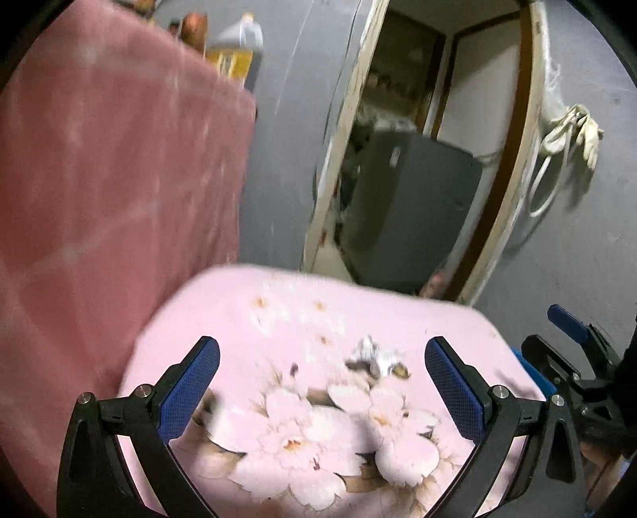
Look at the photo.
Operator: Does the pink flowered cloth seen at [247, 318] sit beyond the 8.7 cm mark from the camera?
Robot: Yes.
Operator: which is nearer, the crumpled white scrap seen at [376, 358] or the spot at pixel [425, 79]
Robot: crumpled white scrap seen at [376, 358]
